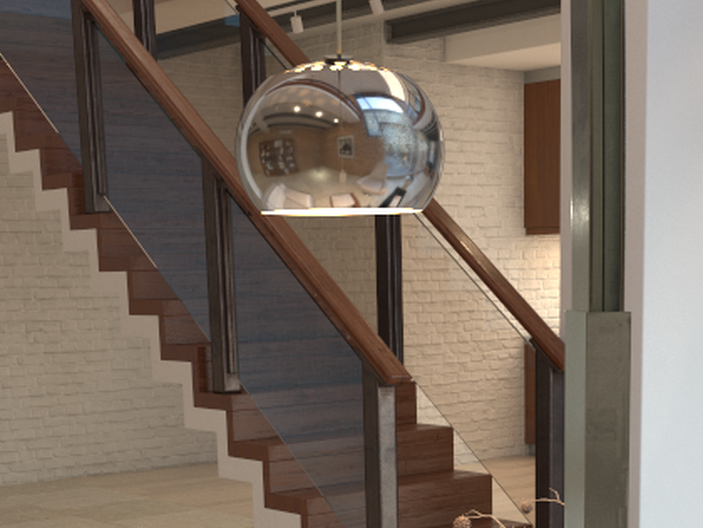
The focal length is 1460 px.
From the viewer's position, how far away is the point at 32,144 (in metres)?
7.37

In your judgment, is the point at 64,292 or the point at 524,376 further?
the point at 64,292

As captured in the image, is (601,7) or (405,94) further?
(405,94)

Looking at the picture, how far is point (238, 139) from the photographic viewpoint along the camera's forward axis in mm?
2296

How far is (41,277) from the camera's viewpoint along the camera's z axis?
10517 millimetres

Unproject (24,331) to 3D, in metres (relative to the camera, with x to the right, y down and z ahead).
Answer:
(-2.26, 0.48, 10.42)

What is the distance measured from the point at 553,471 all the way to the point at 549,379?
1.23 ft

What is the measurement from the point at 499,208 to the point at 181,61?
144 inches

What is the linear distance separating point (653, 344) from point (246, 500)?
422 centimetres

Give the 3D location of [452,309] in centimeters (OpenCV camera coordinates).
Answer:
(44, 19, 642)

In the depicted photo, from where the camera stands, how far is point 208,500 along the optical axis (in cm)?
934

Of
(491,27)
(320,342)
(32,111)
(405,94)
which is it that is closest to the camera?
(405,94)

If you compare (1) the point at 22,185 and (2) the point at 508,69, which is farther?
(2) the point at 508,69

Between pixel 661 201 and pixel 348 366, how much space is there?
135 cm

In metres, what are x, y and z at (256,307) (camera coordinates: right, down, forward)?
(-0.38, 0.18, 6.01)

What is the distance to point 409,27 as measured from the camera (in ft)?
33.9

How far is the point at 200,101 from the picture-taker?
7.95 meters

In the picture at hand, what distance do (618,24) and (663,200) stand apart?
534 centimetres

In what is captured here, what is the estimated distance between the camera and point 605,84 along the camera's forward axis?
1.67 ft

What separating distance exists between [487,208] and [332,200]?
8.86 metres

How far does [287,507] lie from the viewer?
19.0ft

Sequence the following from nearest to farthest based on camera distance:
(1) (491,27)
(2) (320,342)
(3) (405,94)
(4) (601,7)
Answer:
(4) (601,7) < (3) (405,94) < (2) (320,342) < (1) (491,27)

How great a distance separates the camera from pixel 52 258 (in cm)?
1058
